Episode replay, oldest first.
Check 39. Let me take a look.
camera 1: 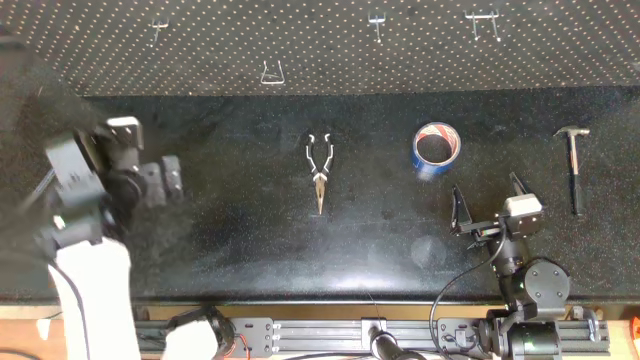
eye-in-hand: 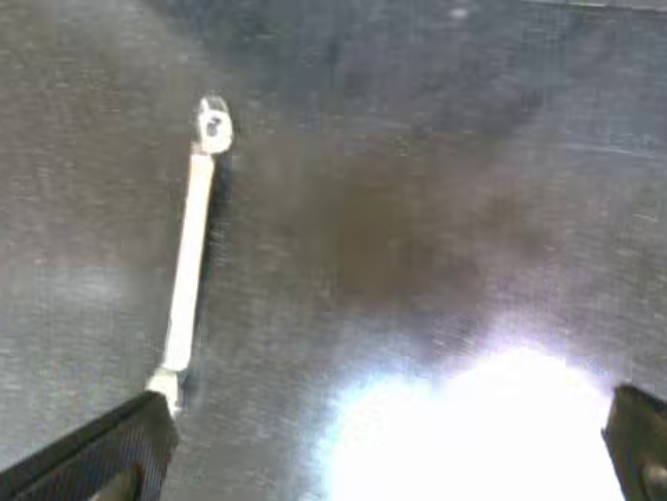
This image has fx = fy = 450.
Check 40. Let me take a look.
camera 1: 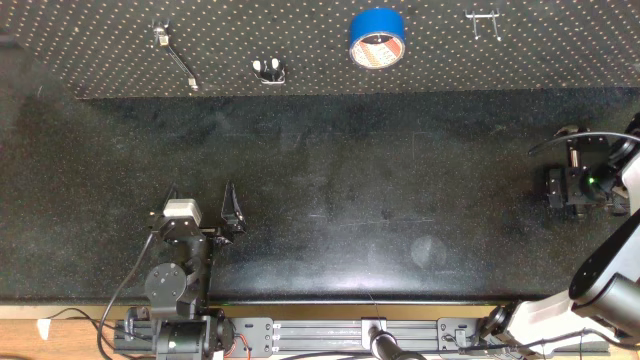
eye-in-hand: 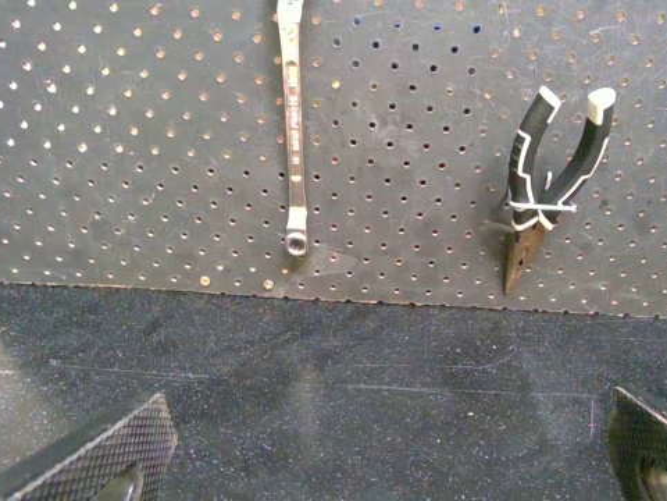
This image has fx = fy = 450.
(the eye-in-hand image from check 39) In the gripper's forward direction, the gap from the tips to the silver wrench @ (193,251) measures 17.8 centimetres.
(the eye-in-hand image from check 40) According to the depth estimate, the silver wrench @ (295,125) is 30.2 centimetres from the camera.
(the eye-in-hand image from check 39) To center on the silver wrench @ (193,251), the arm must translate left.
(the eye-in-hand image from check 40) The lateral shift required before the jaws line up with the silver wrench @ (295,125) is 6.3 centimetres left.
